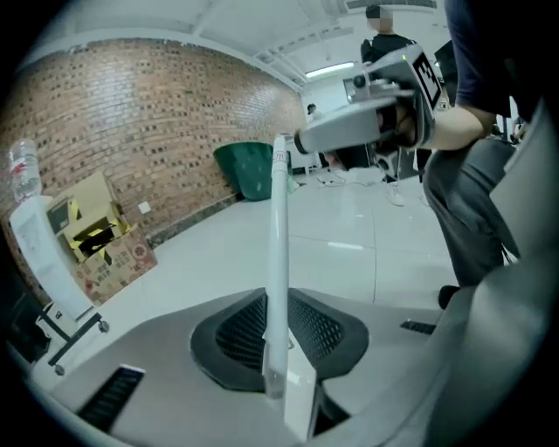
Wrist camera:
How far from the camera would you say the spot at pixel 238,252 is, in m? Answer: 0.728 m
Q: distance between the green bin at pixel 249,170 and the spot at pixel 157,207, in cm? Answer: 97.2 cm
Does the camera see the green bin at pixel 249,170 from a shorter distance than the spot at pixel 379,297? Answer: no
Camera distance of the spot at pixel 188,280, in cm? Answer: 56.7 cm
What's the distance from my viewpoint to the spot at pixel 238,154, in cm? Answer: 115.0 cm
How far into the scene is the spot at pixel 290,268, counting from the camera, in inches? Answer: 21.8 in
